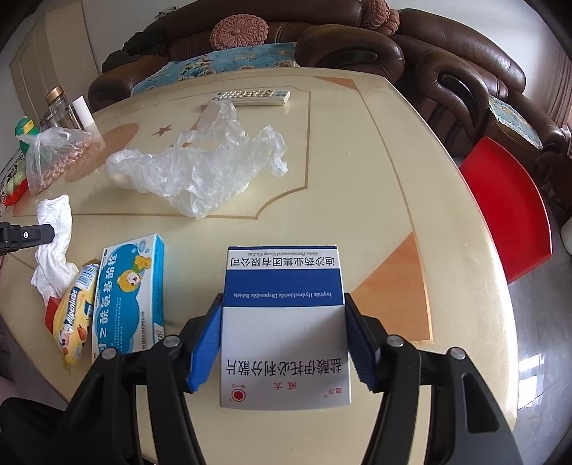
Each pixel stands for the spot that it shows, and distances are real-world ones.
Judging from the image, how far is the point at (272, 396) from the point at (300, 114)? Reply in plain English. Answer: A straight line from the point at (272, 396) to the point at (300, 114) would be 34.7 centimeters long.
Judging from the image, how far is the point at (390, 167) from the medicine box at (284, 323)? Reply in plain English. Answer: A straight line from the point at (390, 167) to the medicine box at (284, 323) would be 21.6 centimeters long.
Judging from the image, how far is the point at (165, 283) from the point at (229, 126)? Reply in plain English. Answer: A straight line from the point at (165, 283) to the point at (229, 126) would be 13.1 centimeters long.
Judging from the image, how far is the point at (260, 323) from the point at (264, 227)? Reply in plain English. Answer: A straight line from the point at (260, 323) to the point at (264, 227) would be 10.2 centimeters long.
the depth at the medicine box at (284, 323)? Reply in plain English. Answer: Looking through the camera, the medicine box at (284, 323) is about 9.9 centimeters away.
